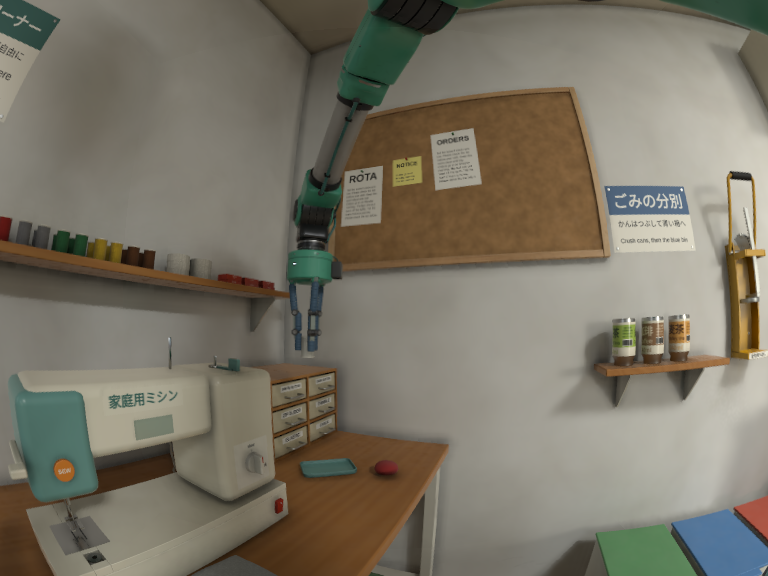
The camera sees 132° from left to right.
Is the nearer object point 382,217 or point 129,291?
point 129,291

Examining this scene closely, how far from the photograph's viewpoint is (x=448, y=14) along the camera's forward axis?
32.8 cm

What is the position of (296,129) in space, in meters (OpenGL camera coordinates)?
(-0.372, 0.675, -1.272)

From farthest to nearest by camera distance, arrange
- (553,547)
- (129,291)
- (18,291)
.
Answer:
(553,547) > (129,291) > (18,291)

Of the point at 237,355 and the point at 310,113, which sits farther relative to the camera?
the point at 310,113

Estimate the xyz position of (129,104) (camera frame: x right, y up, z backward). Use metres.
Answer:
(-0.643, 0.463, -0.574)

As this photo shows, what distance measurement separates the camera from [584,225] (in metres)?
0.83

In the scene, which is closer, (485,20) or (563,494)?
(563,494)

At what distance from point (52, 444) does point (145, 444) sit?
0.13 metres

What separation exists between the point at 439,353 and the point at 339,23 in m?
1.43

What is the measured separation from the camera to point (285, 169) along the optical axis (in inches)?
47.75

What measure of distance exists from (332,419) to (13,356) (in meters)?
0.91

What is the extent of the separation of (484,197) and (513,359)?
48.8cm

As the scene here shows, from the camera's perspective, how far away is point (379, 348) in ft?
3.42

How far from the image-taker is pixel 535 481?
808 mm

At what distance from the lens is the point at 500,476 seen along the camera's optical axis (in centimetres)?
85.1

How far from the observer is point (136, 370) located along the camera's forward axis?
14.87 inches

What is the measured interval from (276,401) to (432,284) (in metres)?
0.56

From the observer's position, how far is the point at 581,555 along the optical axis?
27.43 inches

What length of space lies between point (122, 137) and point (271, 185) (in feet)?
1.99

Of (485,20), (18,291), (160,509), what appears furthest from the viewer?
(485,20)

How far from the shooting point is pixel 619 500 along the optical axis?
2.267ft

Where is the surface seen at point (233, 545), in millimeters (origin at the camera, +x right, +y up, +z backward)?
(-229, -392, -363)
